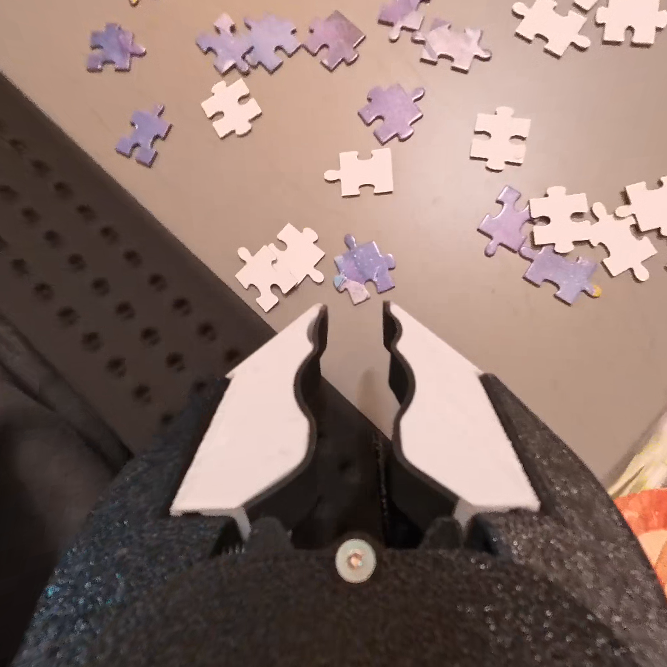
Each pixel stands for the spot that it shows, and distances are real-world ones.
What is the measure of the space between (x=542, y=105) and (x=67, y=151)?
29.8 centimetres

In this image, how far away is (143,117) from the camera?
243mm

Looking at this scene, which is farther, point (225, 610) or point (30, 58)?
point (30, 58)

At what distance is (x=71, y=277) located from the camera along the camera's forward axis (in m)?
0.213

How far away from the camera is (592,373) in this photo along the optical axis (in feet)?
0.595

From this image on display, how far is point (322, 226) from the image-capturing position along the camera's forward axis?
0.217 metres

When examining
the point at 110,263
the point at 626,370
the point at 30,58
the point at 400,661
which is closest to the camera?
the point at 400,661

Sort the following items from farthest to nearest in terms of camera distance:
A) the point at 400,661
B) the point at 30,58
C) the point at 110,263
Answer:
the point at 30,58 > the point at 110,263 > the point at 400,661

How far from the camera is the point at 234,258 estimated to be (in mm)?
224

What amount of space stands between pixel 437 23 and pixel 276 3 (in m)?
0.107

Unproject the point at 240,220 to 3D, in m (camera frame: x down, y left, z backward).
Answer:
(-0.072, 0.057, -0.226)

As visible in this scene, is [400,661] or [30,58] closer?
[400,661]

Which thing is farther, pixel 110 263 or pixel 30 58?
pixel 30 58

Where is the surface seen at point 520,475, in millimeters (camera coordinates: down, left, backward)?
(28, -38, -64)

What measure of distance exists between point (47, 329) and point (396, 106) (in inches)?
9.61

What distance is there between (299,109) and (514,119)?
0.134m

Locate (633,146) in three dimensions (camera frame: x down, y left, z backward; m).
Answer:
(-0.110, -0.177, -0.189)

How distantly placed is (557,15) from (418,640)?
1.015 ft

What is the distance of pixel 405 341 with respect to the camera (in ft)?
0.349

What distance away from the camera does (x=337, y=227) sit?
21.5cm

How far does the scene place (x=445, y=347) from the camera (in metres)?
0.103

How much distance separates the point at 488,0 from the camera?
212 millimetres

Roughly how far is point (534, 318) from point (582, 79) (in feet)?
0.486
